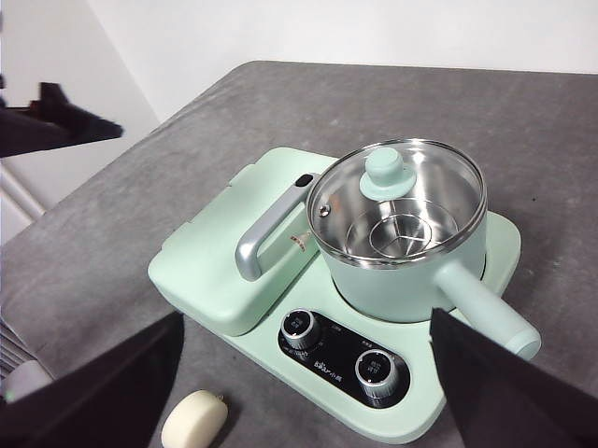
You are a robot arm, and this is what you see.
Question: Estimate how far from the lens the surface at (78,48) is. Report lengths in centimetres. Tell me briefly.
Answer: 142.0 centimeters.

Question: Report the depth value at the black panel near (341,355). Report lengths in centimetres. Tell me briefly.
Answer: Approximately 37.6 centimeters.

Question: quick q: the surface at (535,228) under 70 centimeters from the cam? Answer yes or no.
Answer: Yes

